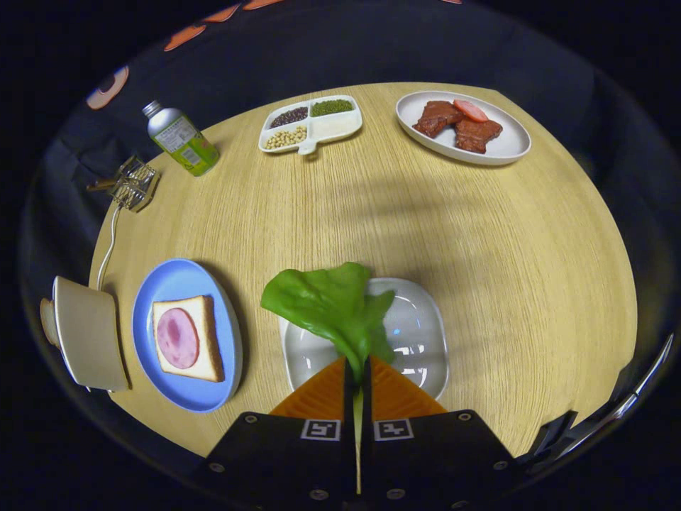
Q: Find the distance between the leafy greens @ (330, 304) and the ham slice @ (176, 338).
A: Around 0.194 meters.
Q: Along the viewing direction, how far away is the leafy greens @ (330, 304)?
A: Around 0.162 meters.
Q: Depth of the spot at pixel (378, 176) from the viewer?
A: Around 0.251 meters.
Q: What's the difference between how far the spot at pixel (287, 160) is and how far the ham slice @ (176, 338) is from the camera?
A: Around 0.098 meters.
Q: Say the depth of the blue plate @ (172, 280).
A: Around 0.246 meters.
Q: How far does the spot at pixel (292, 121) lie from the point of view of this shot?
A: Around 0.325 meters.
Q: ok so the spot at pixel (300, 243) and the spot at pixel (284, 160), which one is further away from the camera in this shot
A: The spot at pixel (284, 160).
